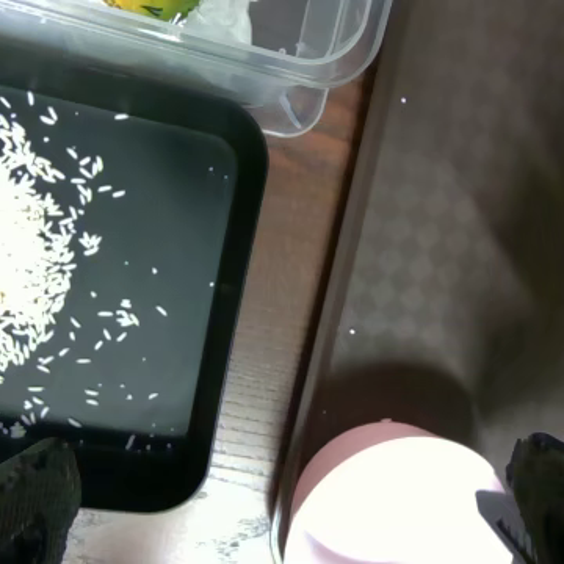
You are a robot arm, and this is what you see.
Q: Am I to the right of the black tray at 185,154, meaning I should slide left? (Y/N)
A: Y
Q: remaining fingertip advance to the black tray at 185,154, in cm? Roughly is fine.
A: I'd say 18 centimeters.
